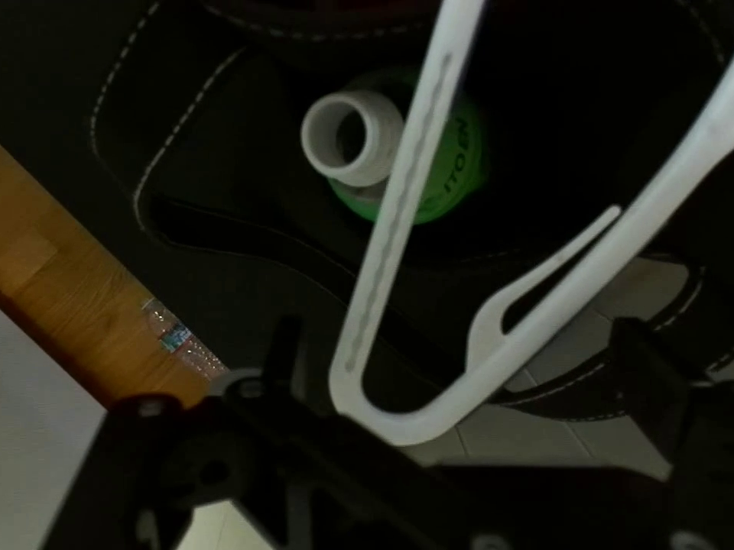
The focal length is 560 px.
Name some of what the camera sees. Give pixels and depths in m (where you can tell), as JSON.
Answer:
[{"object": "green bottle", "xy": [459, 173], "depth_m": 0.215}, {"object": "hanger", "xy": [569, 294]}]

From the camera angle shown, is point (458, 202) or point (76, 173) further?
point (76, 173)

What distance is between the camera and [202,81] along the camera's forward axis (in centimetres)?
17.8

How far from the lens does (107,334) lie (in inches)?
37.70

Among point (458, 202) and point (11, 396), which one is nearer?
point (458, 202)

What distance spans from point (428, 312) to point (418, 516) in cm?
38.4

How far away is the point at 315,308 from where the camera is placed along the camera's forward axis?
49.0 centimetres

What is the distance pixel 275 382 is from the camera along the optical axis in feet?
0.397

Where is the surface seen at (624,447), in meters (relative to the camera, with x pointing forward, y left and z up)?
(0.379, -0.171, -0.115)

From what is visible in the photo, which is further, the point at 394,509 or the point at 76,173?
the point at 76,173

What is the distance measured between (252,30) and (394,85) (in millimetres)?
50

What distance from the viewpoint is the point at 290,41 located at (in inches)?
6.25

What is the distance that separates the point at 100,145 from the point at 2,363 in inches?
30.49

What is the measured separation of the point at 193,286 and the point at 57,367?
58.0 cm

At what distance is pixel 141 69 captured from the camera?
7.05 inches

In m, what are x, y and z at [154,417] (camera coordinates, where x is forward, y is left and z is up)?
(0.103, 0.039, -0.026)

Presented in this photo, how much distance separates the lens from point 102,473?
8.9 centimetres

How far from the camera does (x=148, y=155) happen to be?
20.0cm
